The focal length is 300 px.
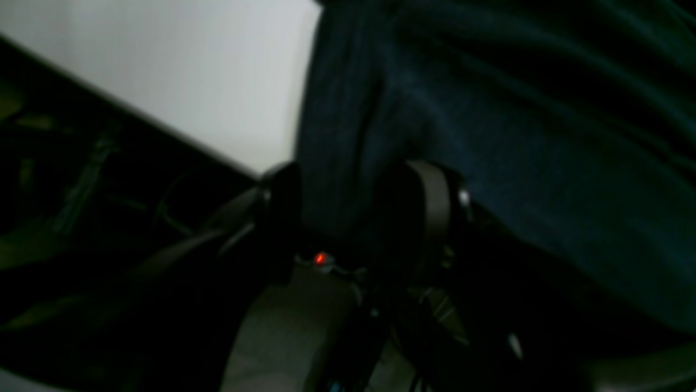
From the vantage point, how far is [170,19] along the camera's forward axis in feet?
0.38

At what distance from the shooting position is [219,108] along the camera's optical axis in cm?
11.9

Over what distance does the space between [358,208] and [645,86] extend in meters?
0.15

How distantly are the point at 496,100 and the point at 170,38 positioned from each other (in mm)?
141

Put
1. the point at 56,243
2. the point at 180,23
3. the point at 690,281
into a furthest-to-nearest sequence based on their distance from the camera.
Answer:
the point at 56,243 > the point at 690,281 > the point at 180,23

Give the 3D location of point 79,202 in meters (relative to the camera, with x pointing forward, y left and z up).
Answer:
(0.708, 0.667, -0.009)

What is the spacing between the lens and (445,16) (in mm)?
129

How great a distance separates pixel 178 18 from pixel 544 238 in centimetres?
18.6

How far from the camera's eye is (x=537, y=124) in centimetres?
13.7

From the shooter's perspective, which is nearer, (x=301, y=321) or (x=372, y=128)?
(x=372, y=128)

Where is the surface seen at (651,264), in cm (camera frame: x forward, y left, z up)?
(14.4, -14.7, -3.2)

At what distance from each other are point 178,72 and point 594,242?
0.664 ft

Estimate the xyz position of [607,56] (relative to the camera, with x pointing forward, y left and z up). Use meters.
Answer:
(0.140, -0.122, 0.068)

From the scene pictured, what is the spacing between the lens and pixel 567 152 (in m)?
0.14

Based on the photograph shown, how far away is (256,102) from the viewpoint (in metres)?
0.12

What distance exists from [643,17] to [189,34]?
212mm

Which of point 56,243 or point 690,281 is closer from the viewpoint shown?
point 690,281

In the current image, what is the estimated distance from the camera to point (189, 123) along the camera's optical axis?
0.387 feet

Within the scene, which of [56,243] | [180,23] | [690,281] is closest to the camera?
[180,23]

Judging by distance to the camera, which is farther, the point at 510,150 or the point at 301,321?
the point at 301,321

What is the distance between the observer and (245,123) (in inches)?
4.76

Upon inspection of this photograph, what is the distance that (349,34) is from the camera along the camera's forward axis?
0.13 m

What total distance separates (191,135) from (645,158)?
0.21m
